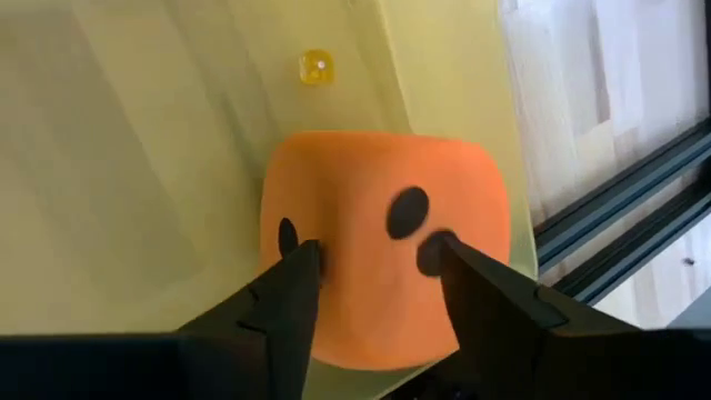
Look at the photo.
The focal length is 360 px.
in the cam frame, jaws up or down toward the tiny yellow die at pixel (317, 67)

Needs to go up.

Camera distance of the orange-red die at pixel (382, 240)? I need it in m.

It's about 0.11 meters away.

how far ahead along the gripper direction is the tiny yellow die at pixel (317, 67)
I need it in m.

Something like 0.09 meters.

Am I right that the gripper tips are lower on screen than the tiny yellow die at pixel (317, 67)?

Yes.

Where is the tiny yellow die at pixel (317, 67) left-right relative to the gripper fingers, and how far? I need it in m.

Approximately 0.03 meters to the left.

